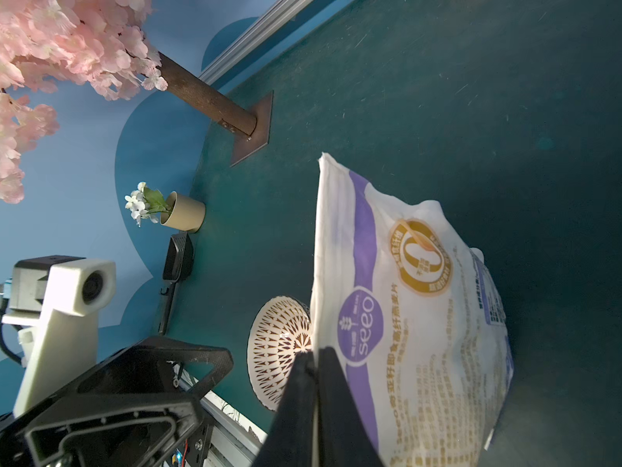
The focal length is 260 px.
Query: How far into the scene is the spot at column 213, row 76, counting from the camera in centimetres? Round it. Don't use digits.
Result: Seventy-two centimetres.
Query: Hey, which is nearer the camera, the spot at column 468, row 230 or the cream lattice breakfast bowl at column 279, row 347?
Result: The spot at column 468, row 230.
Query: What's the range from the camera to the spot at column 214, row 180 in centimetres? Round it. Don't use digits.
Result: Sixty-eight centimetres.
